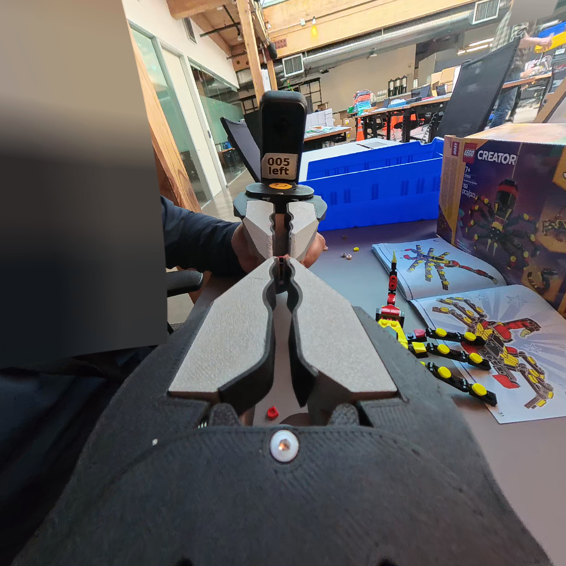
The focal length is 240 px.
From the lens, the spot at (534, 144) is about 19.2 cm away.
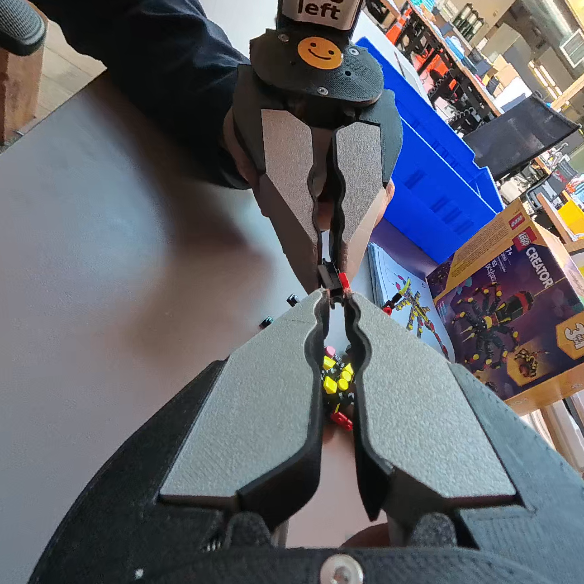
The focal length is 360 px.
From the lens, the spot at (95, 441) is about 16.4 cm away.
